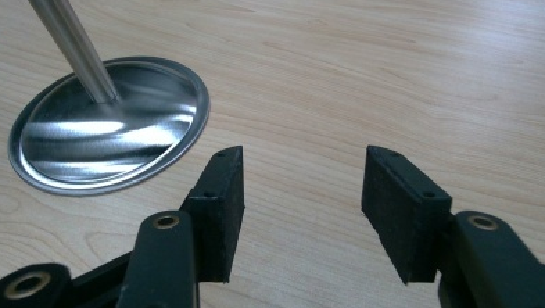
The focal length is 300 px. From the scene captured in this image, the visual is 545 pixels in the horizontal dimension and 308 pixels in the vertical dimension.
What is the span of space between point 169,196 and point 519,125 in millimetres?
262

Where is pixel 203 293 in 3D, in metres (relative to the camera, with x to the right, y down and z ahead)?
(-0.036, 0.073, 0.159)

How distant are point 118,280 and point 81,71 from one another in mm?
186

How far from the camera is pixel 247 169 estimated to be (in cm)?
20.5

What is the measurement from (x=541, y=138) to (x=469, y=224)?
0.727 ft

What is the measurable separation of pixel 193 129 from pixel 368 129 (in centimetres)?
13.1

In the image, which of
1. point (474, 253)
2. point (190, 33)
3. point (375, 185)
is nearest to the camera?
point (474, 253)

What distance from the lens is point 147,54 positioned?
11.33 inches

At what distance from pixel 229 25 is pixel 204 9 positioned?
0.05 metres

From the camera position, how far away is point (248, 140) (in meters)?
0.22

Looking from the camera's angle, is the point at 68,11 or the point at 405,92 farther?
the point at 405,92

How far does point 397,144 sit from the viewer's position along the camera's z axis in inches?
8.54

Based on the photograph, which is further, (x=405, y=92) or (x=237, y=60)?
(x=237, y=60)

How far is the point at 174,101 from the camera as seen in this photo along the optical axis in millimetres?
237

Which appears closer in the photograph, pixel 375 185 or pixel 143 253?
pixel 143 253

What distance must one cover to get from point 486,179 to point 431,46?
0.509 ft

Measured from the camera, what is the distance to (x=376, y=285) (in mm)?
159

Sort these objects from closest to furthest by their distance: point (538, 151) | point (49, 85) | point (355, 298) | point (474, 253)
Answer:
1. point (474, 253)
2. point (355, 298)
3. point (538, 151)
4. point (49, 85)

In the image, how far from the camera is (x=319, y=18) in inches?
12.79

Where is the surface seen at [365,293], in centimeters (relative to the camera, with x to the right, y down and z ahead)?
(4.9, 7.3, 15.7)

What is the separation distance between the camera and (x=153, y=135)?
217 mm

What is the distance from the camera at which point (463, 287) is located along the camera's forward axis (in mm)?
63

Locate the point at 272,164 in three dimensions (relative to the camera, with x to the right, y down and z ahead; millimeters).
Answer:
(0, 7, 208)
